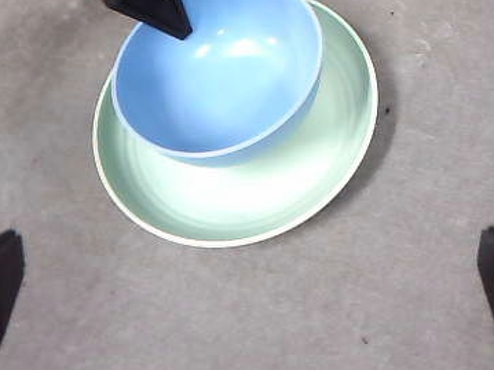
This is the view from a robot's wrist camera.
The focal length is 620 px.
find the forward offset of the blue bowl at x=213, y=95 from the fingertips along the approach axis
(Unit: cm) 29.9
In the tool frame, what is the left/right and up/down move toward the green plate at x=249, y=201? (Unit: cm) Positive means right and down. -0.1, 14.0
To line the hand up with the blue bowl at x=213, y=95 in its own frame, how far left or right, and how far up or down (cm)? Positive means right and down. -2.6, 8.1
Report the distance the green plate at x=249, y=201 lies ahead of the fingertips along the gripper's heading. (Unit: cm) 25.5
